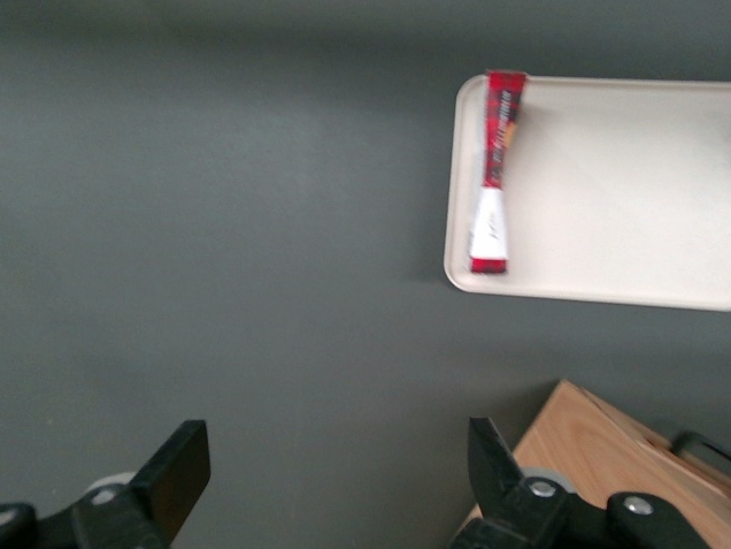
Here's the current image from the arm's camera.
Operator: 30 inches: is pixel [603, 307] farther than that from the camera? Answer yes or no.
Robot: no
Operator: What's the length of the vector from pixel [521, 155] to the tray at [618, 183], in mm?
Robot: approximately 124 millimetres
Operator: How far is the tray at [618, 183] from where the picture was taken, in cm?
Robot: approximately 54.5 centimetres
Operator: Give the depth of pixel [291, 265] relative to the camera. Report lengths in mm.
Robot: approximately 602 millimetres
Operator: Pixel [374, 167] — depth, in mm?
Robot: approximately 576 millimetres
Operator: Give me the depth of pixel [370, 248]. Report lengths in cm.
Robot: approximately 58.8 centimetres
